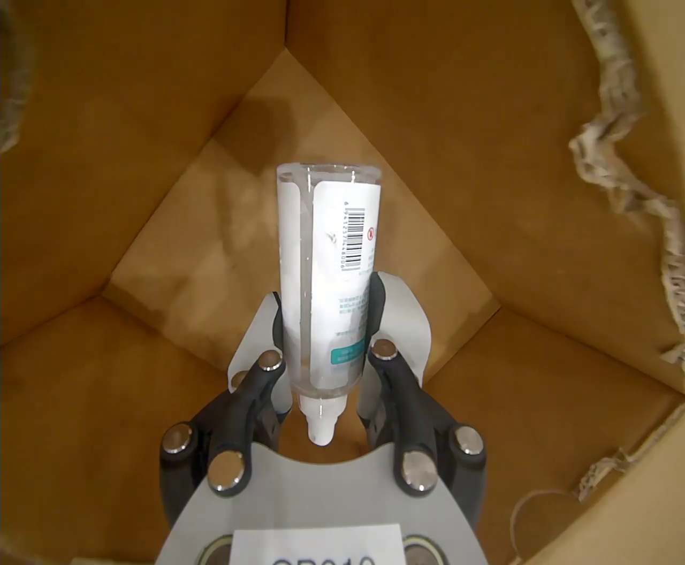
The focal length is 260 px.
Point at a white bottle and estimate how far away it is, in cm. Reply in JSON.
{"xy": [327, 205], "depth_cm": 8.4}
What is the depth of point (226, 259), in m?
0.208
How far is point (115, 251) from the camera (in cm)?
17.5
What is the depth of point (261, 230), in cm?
20.7
